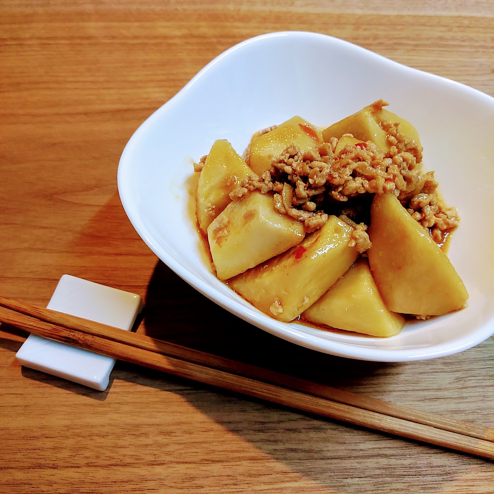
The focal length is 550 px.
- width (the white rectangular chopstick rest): 0.036 m
